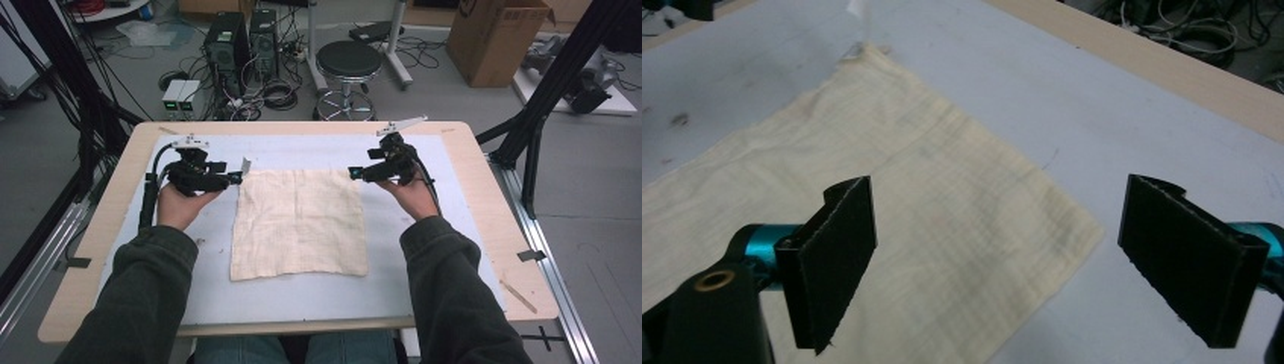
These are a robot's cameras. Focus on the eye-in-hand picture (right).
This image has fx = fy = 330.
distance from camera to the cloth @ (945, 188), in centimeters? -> 24.2cm
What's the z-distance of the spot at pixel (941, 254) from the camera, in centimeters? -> 21.5cm
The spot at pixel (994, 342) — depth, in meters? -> 0.182m
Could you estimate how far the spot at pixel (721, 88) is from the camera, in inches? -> 13.7in
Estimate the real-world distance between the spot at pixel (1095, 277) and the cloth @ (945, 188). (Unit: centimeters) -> 11.5cm
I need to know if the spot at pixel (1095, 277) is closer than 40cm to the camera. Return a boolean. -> true
